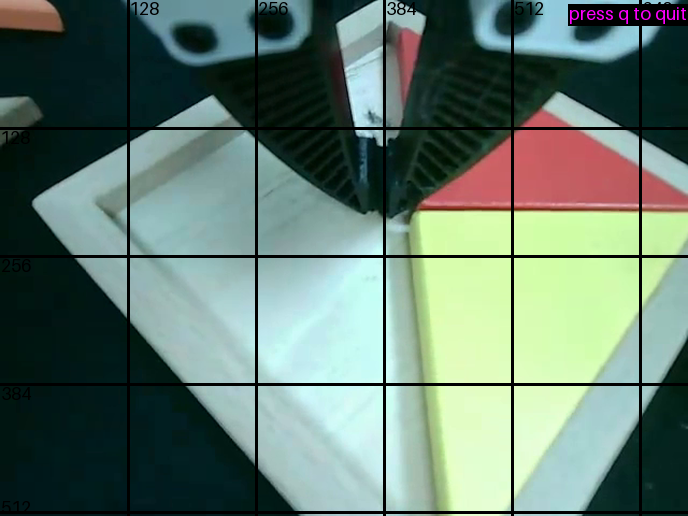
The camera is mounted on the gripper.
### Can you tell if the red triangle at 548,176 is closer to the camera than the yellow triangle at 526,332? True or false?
False.

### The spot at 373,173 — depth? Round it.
0.12 m.

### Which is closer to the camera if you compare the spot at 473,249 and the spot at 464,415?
The spot at 464,415.

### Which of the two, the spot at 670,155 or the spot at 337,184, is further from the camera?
The spot at 670,155.

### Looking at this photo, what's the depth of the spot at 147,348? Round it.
0.10 m.

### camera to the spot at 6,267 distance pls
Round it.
0.11 m.

